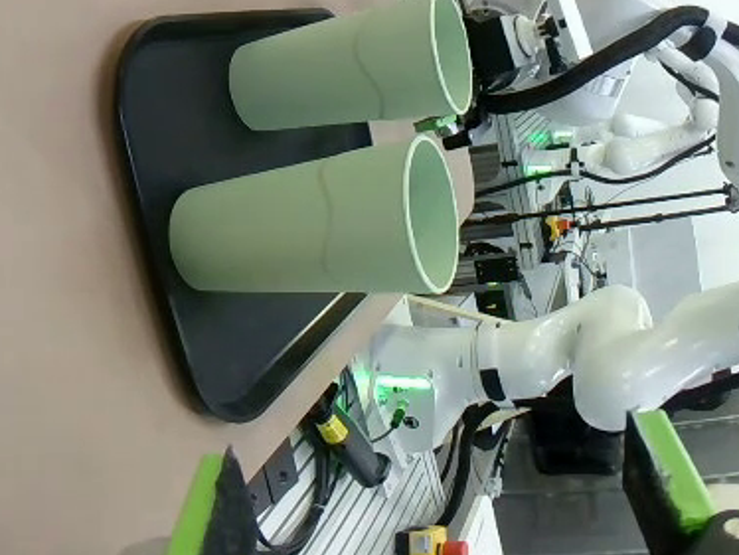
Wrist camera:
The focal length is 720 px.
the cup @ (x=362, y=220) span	16.7 cm.
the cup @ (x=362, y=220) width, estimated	7.0 cm.
